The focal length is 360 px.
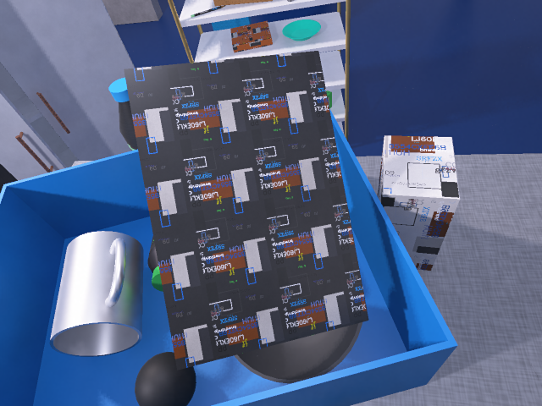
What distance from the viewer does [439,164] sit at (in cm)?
33.3

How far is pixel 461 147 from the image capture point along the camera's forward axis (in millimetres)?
1523

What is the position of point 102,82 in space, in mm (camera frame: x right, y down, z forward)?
(-598, -427, 1274)

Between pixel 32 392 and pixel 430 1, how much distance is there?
9.143 ft

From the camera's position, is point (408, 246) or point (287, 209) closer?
point (287, 209)

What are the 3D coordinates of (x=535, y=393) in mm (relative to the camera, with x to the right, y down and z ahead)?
(237, 171, 323)

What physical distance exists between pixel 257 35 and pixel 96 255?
3.820 ft

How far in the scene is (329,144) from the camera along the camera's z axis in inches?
11.84

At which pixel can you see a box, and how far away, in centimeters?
(419, 192), 31.7 centimeters

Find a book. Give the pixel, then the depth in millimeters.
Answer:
(245, 203), 285 millimeters

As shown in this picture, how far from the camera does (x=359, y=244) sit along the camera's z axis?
17.33 inches

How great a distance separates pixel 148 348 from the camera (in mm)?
400

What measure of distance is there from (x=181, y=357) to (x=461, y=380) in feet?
0.853

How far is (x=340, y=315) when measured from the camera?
29.5 cm

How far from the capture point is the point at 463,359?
1.143 feet

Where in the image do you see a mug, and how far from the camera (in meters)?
[94,299], 0.354 meters

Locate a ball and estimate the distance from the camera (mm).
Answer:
[164,382], 322 mm

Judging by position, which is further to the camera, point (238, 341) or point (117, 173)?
point (117, 173)

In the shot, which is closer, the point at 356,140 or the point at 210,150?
the point at 210,150

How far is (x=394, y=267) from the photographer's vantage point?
327 mm

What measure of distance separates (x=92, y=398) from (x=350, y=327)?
0.278 m
